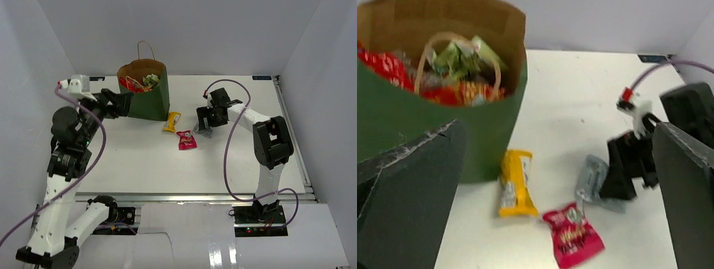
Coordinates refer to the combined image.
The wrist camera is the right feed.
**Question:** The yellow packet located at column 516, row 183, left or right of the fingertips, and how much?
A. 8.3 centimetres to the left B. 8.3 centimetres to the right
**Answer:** A

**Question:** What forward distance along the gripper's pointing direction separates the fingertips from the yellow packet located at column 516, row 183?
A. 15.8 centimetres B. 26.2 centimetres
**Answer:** A

